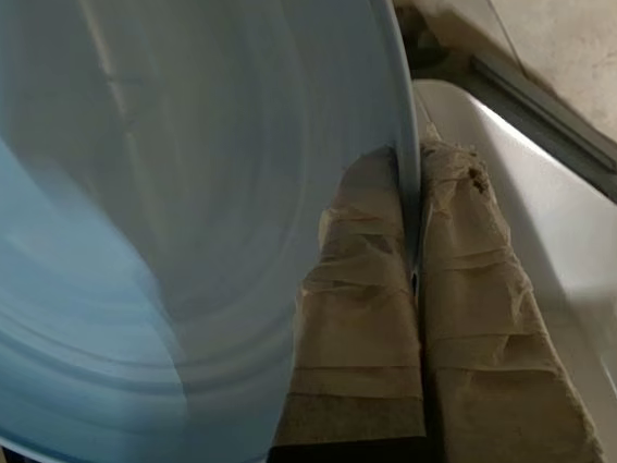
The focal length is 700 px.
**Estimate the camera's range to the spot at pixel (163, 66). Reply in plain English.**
It's 170 millimeters away.

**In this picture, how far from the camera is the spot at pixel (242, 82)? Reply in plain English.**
The depth is 159 millimeters.

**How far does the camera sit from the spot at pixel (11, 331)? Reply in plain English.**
Close to 206 millimeters.

